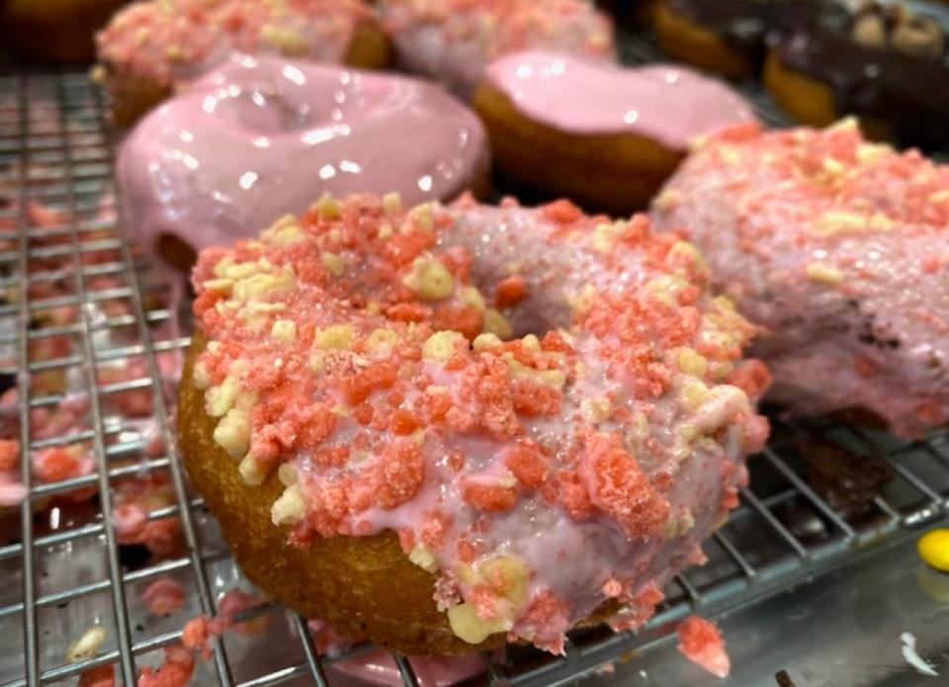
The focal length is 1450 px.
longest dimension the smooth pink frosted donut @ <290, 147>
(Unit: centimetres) 8.5
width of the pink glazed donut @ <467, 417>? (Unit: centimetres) 10.0
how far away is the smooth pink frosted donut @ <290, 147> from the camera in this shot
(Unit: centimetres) 33.2
